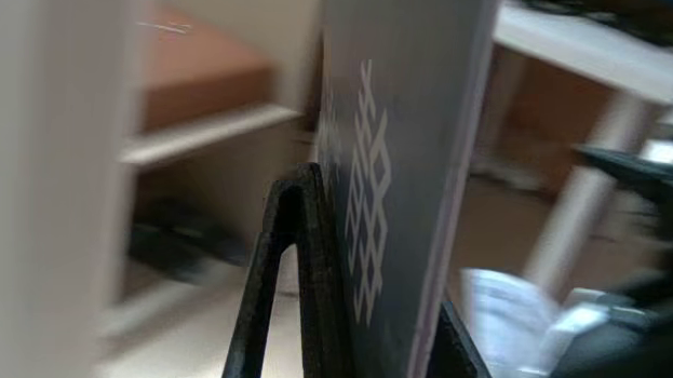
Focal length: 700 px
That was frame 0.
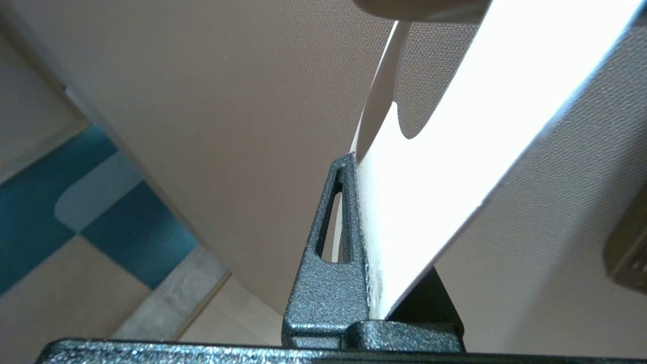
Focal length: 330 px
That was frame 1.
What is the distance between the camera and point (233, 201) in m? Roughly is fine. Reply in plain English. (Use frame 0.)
It's 1.5 m away.
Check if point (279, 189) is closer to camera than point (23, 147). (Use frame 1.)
Yes
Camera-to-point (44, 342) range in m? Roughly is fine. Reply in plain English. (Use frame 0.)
Depth: 0.7 m.
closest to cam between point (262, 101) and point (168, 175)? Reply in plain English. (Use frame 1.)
Going with point (262, 101).
